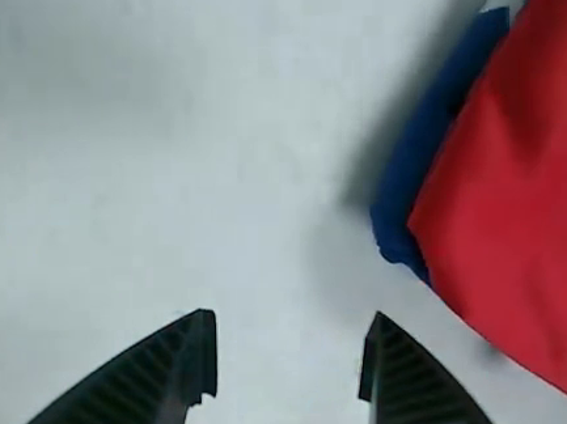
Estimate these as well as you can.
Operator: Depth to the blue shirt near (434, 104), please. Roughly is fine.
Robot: ~0.21 meters
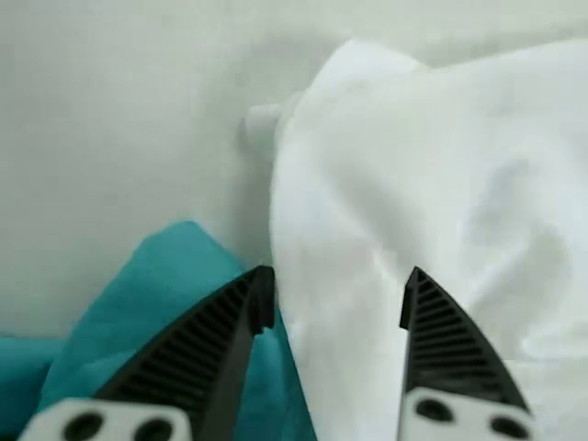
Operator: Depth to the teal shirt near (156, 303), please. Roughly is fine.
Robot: ~0.14 meters
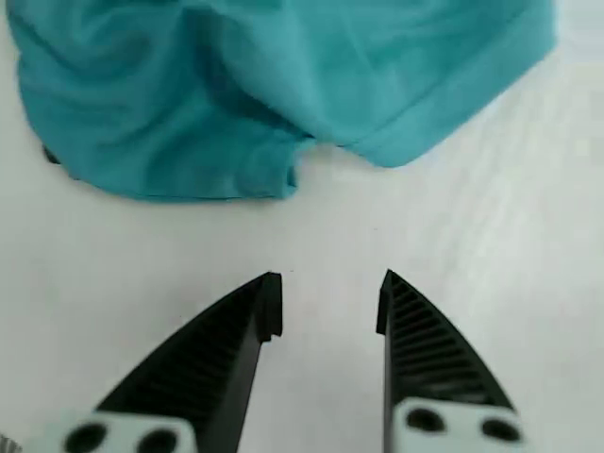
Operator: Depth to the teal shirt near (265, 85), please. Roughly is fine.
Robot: ~0.16 meters
